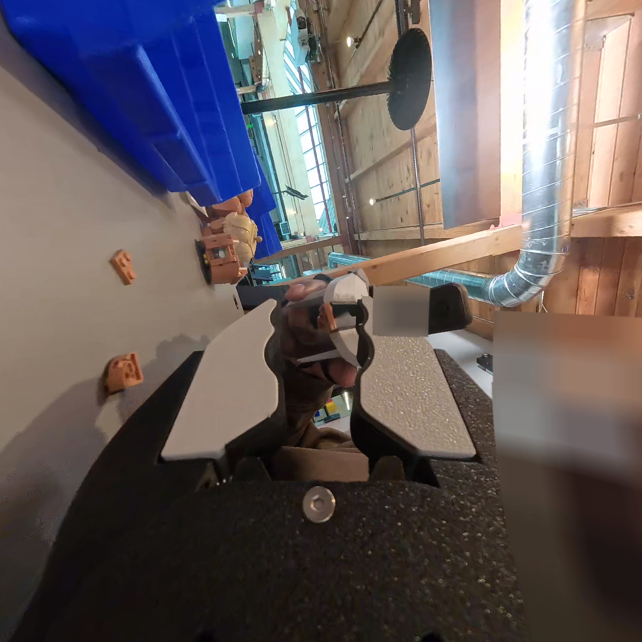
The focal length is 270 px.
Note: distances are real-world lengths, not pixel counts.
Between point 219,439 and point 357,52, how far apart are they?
642.8cm

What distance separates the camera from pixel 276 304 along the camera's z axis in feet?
0.391

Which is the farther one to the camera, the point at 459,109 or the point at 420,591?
the point at 459,109

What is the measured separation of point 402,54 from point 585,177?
175.0 centimetres

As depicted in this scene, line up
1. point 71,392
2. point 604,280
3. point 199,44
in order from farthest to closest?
point 604,280 > point 199,44 > point 71,392

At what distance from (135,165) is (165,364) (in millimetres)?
172

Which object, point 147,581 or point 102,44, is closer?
point 147,581

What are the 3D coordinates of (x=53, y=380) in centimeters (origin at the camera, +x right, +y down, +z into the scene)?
(-9.2, 2.1, 9.3)

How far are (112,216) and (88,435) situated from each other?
0.423 feet

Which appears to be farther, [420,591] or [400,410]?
[400,410]

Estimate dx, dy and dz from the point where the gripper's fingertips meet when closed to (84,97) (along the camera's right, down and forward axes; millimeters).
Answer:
(-135, -119, 11)

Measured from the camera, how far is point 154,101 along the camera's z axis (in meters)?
0.152

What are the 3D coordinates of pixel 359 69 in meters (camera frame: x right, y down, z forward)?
(0.661, -4.267, 4.574)

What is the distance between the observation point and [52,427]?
0.088m

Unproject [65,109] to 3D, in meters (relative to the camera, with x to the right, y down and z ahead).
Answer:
(-0.138, -0.114, 0.145)

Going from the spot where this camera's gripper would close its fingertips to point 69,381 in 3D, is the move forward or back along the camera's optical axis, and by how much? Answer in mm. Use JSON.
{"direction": "back", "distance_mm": 45}

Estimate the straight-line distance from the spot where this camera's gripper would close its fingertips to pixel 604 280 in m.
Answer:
2.972

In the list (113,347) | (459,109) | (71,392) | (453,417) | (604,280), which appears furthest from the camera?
(604,280)

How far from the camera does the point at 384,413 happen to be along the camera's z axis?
0.071 meters

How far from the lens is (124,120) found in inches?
6.80

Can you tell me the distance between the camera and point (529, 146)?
1.620 meters

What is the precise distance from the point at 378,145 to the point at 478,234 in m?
3.588

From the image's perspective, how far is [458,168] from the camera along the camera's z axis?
208.5 cm

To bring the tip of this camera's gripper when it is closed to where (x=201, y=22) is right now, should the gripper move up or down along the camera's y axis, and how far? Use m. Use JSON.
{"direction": "up", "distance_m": 0.321}

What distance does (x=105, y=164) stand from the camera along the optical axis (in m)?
0.174

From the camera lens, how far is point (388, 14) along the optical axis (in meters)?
3.629

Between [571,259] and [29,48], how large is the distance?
123.47 inches
